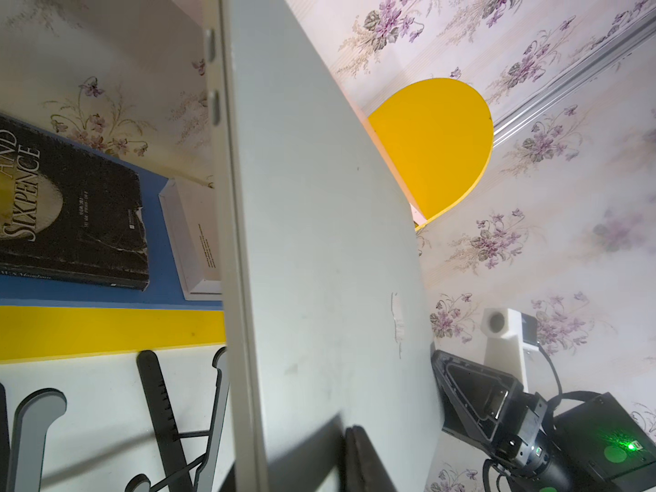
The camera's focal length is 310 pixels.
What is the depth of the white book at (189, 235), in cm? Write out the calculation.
Actual size ≈ 15.6 cm
Edges: (186, 179), (193, 300)
Size in pixels = √((193 - 186)² + (300 - 179)²) = 121 px
Depth = focal length · actual size / size in pixels = 310 · 15.6 / 121 = 40.0 cm
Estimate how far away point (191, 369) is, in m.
0.498
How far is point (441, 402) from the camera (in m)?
0.294
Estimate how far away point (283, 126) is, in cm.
8.5
